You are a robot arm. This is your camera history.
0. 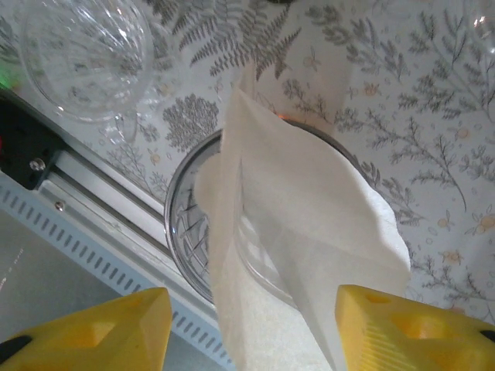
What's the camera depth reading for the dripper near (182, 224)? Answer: 16.2 cm.
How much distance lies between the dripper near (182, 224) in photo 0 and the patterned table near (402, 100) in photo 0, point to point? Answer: 23.8 cm.
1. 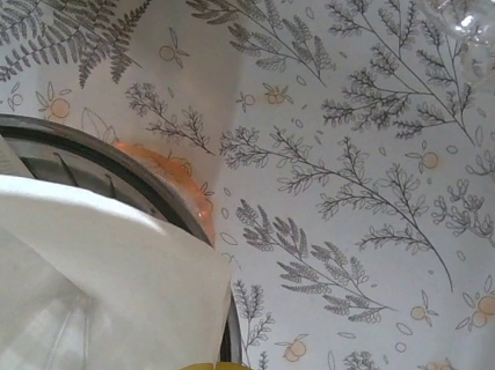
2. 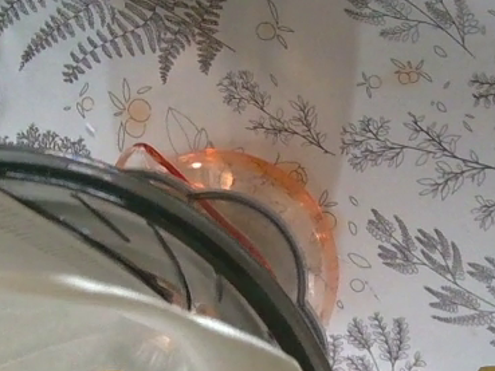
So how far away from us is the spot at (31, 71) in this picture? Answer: 25.0 cm.
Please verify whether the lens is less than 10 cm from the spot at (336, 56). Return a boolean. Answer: False
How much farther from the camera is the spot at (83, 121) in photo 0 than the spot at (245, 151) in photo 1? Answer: 6.3 cm.
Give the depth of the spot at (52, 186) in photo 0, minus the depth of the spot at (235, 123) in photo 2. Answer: 10.6 cm.
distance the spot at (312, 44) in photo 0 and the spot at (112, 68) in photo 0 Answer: 19.9 cm.
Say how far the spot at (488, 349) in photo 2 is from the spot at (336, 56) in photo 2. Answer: 14.7 cm.
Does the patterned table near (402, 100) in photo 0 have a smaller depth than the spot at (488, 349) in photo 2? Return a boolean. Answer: False
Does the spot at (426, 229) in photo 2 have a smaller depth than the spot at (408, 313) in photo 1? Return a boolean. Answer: True
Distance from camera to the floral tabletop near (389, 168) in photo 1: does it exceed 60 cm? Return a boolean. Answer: False
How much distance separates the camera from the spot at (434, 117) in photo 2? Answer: 22.1 cm.
